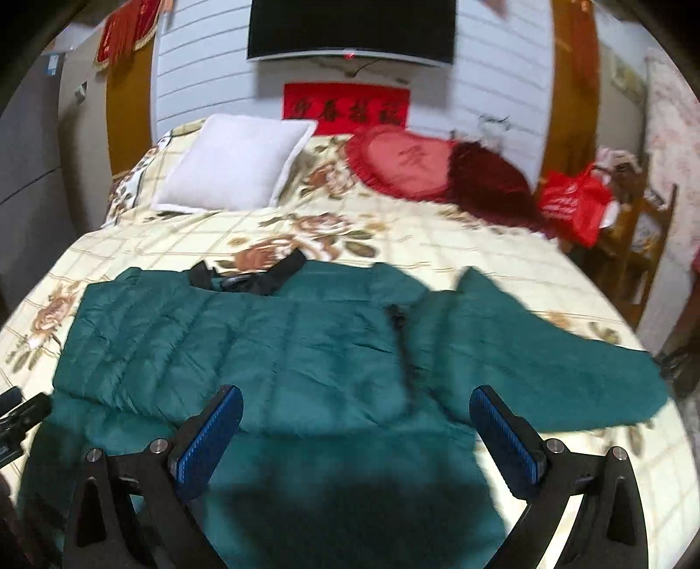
Query: Please tell me the depth of the jacket at 271,350 as seen from the camera.
Result: 21.2 cm.
Query: How far back is the dark red cushion at 490,184 relative to the white pillow at 236,162, as seen by the camera?
Result: 25.8 cm.
Query: distance camera the spot at 339,498
Result: 14.4 cm.
Query: Compare the depth of the spot at 416,462 and the spot at 394,498. Which is farther?
Result: The spot at 416,462.
Query: Which has the lower depth value, the spot at 180,254 or the red heart cushion at 403,162?
Result: The spot at 180,254.
